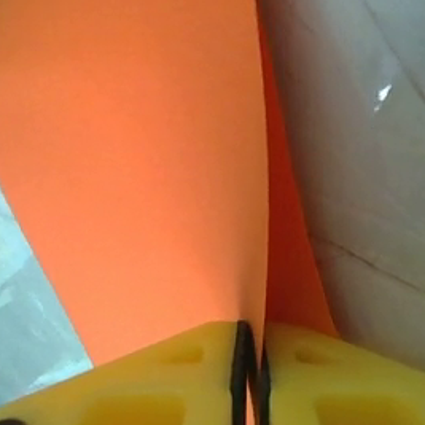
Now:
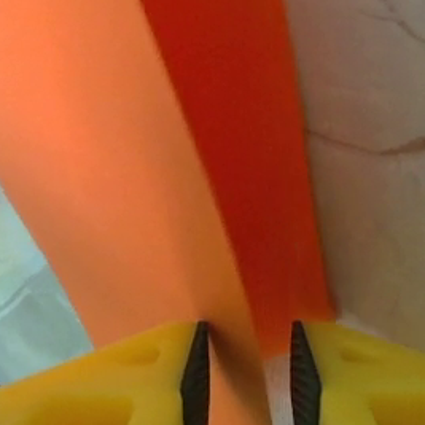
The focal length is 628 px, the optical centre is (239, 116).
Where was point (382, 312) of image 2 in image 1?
out of view
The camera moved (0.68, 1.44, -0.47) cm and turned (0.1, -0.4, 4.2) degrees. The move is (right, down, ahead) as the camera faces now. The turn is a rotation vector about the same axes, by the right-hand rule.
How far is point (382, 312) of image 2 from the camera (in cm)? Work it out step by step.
In image 1: out of view, so can't triangulate
Depth by eye ≈ 9.3 cm
